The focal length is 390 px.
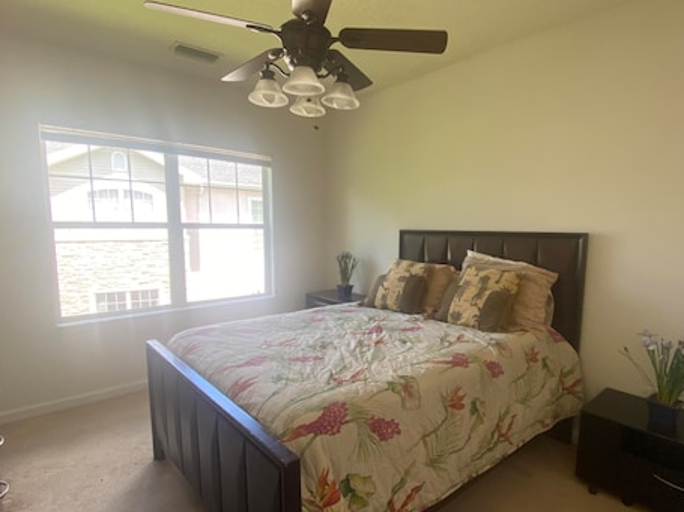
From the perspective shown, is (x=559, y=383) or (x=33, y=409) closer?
(x=559, y=383)

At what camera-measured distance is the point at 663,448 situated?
1.65 meters

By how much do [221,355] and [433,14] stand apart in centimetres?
227

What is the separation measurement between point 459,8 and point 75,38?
2.55m

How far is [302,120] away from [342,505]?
379cm

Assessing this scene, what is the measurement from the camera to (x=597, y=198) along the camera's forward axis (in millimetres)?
2289

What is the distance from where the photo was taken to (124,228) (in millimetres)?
3352

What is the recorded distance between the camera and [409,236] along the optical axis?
3.38 metres

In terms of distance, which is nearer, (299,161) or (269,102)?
(269,102)

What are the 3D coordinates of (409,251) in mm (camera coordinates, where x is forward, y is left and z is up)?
(3361, -615, 32)

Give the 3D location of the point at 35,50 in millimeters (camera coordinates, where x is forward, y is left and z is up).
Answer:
(2887, 2076, 1398)

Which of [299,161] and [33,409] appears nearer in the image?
[33,409]

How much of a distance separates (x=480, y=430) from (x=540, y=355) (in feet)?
2.24

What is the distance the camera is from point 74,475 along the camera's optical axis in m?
2.18

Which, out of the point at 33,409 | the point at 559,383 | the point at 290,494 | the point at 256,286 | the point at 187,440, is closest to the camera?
the point at 290,494

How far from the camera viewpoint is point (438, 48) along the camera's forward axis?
166 cm

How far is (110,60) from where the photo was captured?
3148mm

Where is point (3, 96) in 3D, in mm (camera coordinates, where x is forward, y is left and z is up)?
(2793, 2218, 1044)

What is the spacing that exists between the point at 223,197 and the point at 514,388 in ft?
10.1

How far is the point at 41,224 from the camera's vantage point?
293 centimetres

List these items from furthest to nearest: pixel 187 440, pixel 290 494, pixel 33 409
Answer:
pixel 33 409 > pixel 187 440 > pixel 290 494

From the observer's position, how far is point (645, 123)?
6.83ft

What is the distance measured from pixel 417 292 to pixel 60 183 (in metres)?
2.77
